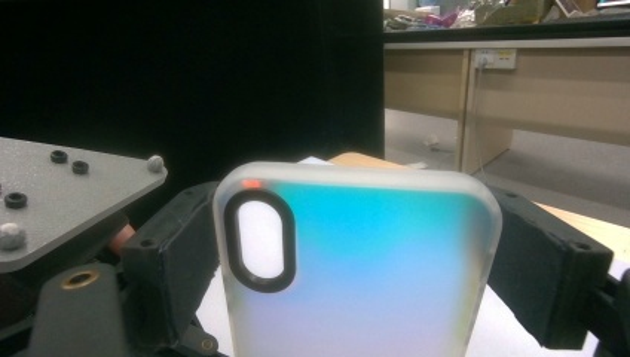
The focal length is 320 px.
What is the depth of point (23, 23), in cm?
80.7
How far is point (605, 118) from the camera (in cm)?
120.8
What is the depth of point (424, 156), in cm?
204.3
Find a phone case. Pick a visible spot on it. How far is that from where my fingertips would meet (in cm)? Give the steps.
Where the fingertips would meet: pixel (340, 197), depth: about 11.2 cm
Phone case: pixel (360, 284), depth: about 8.2 cm
Forward = object depth - fingertip depth = 8.2 - 11.2 = -3.0 cm
Right of the fingertips: about 0.3 cm
Down from the fingertips: about 2.0 cm
Straight-line distance = sqrt(forward^2 + right^2 + down^2) = sqrt((-3.0)^2 + 0.3^2 + 2.0^2) = 3.6 cm
